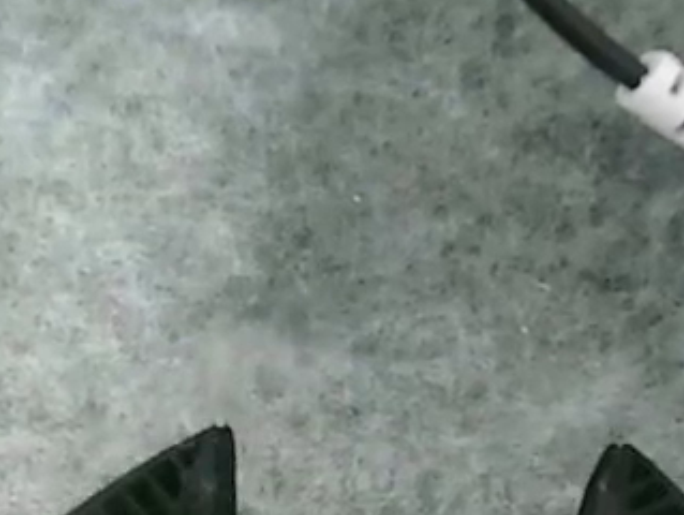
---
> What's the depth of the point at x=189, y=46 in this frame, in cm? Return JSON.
{"result_cm": 12.8}
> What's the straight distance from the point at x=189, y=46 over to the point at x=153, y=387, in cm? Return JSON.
{"result_cm": 4.9}
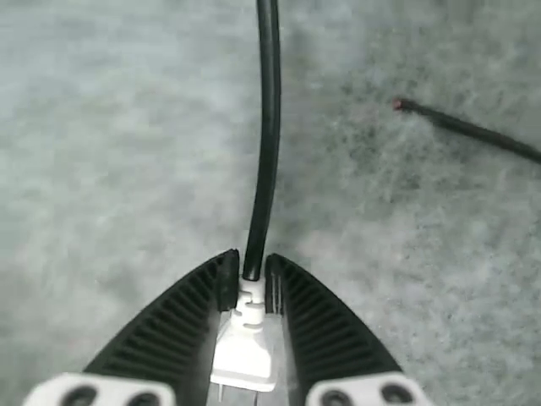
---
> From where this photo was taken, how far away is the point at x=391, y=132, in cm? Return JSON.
{"result_cm": 12.3}
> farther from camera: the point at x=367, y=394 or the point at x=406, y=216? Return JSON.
{"result": "point at x=406, y=216"}
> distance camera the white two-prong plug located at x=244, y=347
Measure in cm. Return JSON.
{"result_cm": 12.9}
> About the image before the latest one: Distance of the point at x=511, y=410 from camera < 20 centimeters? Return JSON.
{"result": true}
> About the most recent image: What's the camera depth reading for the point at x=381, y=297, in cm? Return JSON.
{"result_cm": 14.8}
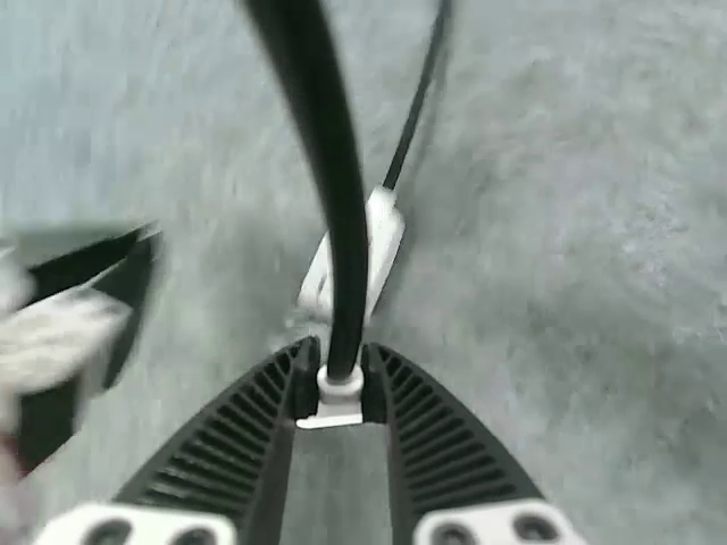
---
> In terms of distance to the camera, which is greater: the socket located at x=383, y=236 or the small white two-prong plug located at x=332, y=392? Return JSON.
{"result": "socket"}
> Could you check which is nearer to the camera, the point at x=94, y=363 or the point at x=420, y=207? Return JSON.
{"result": "point at x=94, y=363"}
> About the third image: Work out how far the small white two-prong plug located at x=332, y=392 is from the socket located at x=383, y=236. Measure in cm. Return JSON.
{"result_cm": 10.9}
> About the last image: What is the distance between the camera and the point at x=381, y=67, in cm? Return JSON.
{"result_cm": 25.7}
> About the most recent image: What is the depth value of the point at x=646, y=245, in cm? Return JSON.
{"result_cm": 21.3}
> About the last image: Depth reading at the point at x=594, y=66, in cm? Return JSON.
{"result_cm": 23.3}
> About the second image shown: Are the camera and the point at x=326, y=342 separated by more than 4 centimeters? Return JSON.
{"result": true}
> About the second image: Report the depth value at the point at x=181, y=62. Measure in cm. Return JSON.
{"result_cm": 11.7}
